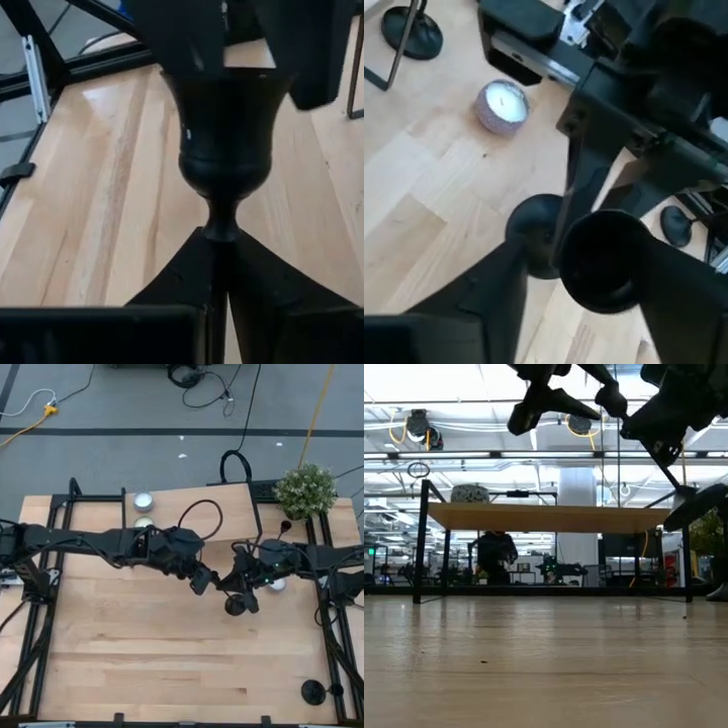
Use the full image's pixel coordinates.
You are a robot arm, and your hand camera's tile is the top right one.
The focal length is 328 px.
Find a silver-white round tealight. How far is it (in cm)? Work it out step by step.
Location: (502, 106)
Edge pixels: (481, 89), (522, 124)
Apparent span = √((522 − 481)² + (124 − 89)²) = 54 px
Real span ≈ 6.0 cm
Depth = focal length × real span ÷ apparent span = 328 × 6.0 ÷ 54 = 36.4 cm
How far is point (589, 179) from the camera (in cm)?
14.6
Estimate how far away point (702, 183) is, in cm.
14.3
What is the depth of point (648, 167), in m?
0.15
